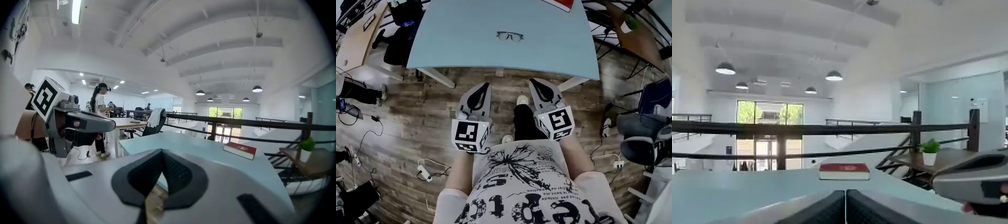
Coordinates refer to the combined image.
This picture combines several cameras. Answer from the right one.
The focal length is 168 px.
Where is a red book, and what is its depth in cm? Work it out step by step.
Location: (845, 171)
Endpoints: (819, 171), (868, 171)
Size in pixels = 868 - 819 = 49 px
Actual size: about 28.1 cm
Distance = focal length * actual size / size in pixels = 168 * 28.1 / 49 = 96.3 cm
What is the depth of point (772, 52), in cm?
570.9
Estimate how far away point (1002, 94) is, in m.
3.646
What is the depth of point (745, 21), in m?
4.150
